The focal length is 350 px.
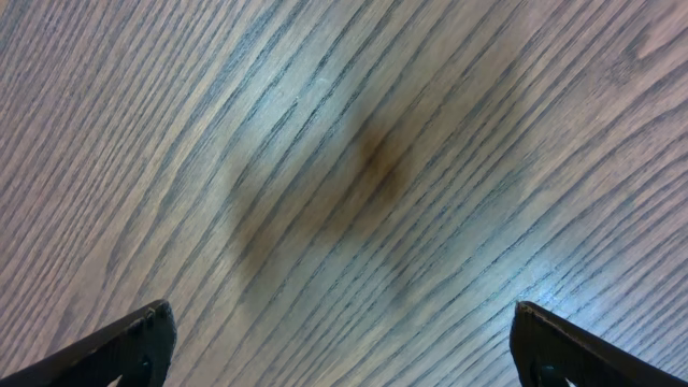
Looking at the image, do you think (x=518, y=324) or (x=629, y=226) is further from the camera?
(x=629, y=226)

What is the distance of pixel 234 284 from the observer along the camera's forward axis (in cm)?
16.4

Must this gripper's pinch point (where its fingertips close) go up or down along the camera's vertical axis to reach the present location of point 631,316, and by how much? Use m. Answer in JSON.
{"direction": "down", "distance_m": 0.020}

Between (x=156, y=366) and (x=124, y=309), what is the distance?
0.107 m

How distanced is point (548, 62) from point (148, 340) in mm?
162

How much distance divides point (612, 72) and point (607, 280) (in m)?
0.087

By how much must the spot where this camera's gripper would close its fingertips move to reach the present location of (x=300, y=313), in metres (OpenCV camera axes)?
(-0.019, 0.023, 0.070)

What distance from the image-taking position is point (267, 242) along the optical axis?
0.521ft

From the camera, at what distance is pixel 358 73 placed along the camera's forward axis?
0.141m

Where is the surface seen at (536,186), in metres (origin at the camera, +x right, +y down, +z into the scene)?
(0.082, -0.002, 0.145)

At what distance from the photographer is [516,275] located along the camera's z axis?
0.153 m

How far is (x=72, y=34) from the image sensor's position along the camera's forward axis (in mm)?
147

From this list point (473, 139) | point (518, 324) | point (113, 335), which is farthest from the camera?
point (473, 139)

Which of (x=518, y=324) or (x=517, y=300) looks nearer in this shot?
(x=518, y=324)

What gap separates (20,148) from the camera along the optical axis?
0.159m

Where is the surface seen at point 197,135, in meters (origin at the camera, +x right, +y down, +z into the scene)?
(-0.062, -0.024, 0.151)

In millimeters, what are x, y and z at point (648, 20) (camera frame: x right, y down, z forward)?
(116, -64, 130)

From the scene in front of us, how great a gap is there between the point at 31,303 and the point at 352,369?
0.165 m

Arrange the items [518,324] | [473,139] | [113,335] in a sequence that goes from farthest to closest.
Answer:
[473,139] > [518,324] > [113,335]

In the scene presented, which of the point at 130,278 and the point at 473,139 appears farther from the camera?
the point at 130,278

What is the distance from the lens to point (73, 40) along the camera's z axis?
14.7cm

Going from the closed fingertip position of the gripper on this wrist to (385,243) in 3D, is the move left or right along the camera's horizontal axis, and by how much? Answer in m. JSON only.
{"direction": "right", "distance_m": 0.020}

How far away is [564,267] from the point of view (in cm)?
15.1

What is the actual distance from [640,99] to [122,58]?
0.212 meters

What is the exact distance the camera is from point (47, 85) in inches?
5.97

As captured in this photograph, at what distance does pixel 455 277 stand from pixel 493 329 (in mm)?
31

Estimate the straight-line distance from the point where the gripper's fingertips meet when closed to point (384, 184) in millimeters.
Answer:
69
